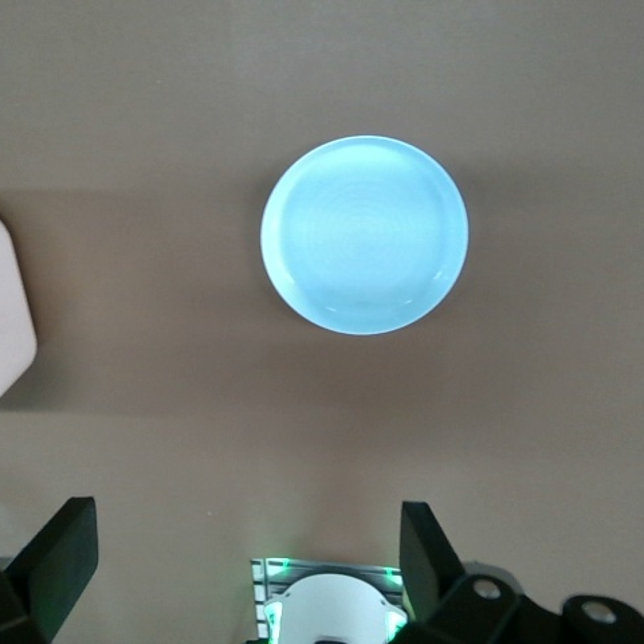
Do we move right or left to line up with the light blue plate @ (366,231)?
Right.
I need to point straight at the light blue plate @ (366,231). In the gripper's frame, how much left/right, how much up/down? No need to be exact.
Right by 9 centimeters, then up by 11 centimeters.
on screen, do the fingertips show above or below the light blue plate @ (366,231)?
Below.
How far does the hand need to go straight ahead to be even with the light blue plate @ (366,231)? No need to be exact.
33 centimeters.
